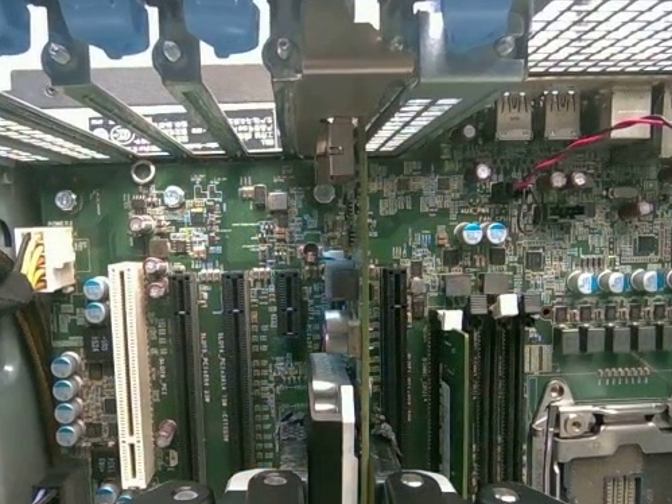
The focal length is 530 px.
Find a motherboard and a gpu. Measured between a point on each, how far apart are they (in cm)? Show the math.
Motherboard: pixel (283, 233), depth ≈ 20.8 cm
Gpu: pixel (331, 462), depth ≈ 13.1 cm
Offset across the image ≈ 6.4 cm
Depth offset = 20.8 - 13.1 = 7.7 cm
Total distance = √(offset across the image² + depth offset²) = √(6.4² + 7.7²) = 10.0 cm
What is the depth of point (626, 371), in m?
0.215
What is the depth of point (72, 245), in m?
0.204
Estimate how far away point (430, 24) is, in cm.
9.6
